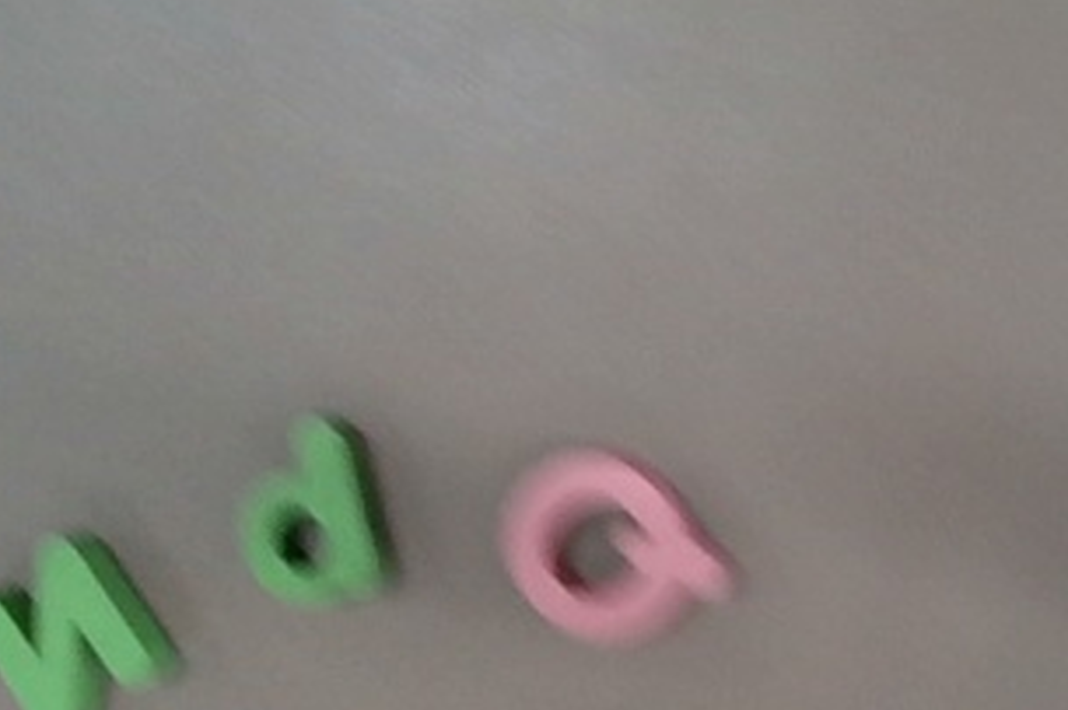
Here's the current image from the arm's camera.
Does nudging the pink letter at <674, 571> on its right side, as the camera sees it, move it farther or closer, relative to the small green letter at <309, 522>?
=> Closer.
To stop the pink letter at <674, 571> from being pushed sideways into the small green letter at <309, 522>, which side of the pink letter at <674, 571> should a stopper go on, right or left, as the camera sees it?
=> Left.
